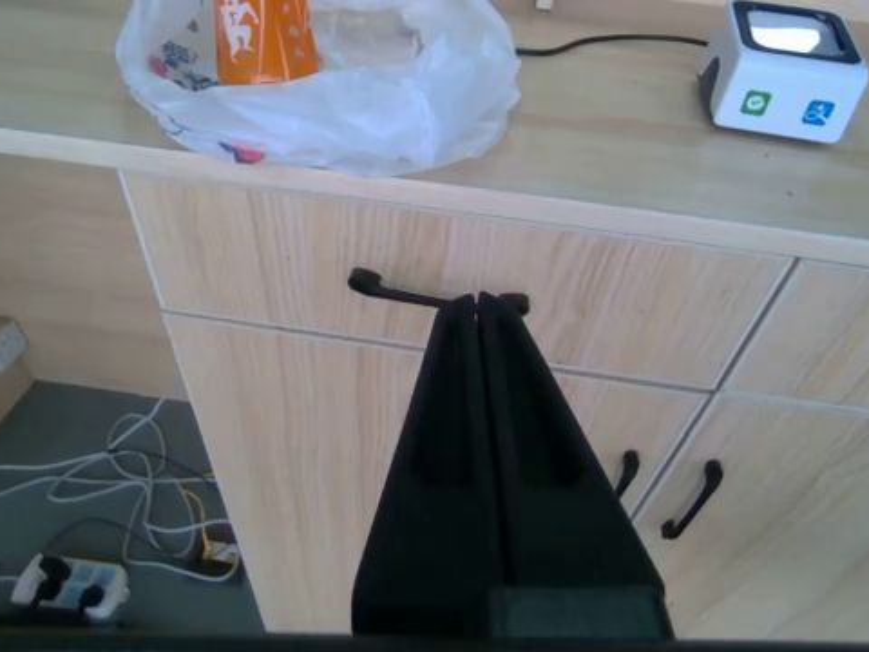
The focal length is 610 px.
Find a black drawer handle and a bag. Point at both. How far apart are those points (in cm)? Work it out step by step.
Black drawer handle: pixel (674, 527), depth ≈ 60.7 cm
Bag: pixel (401, 109), depth ≈ 31.3 cm
Gap in the image plane ≈ 39.3 cm
Depth gap = 60.7 − 31.3 = 29.4 cm
Total distance = √(gap in the image plane² + depth gap²) = √(39.3² + 29.4²) = 49.1 cm
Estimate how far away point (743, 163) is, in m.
0.438
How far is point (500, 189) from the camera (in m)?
0.383
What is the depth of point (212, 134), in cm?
34.3
